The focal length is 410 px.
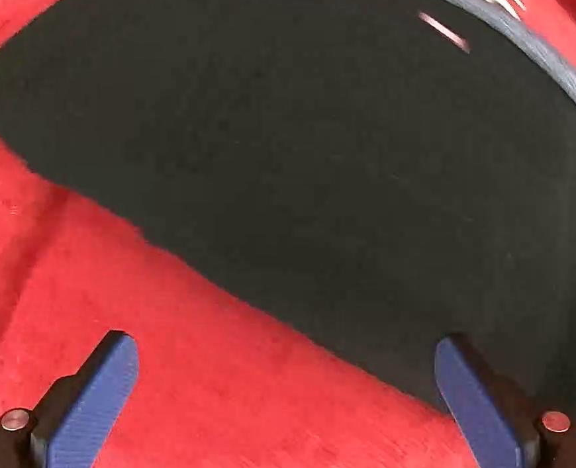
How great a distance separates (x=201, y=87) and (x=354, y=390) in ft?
0.47

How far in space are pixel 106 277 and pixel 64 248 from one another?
0.076 feet

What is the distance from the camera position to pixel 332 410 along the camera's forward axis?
6.40 inches

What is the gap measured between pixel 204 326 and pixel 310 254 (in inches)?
2.07

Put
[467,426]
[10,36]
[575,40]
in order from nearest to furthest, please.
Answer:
[467,426], [10,36], [575,40]

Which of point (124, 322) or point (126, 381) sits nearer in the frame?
point (126, 381)

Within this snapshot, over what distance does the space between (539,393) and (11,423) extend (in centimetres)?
22.5

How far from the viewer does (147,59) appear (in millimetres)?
150

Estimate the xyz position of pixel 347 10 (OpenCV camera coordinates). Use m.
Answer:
(0.028, -0.104, 0.169)

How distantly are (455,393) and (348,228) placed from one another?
3.09 inches

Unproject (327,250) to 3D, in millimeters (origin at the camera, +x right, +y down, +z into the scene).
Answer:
(15, 6, 156)

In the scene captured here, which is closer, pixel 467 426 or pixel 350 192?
pixel 467 426

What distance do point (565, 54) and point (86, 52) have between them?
300mm

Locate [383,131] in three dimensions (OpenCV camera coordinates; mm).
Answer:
(40, -43, 165)

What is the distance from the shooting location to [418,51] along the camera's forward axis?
173 millimetres

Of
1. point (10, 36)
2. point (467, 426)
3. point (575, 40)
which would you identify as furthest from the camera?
point (575, 40)

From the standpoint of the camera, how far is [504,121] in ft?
0.59

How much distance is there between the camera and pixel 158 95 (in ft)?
0.49

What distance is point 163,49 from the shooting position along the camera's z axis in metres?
0.15

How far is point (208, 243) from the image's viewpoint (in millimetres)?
148

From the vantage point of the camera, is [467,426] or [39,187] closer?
[467,426]

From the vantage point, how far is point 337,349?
0.16 m

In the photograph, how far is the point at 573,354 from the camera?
0.18 m
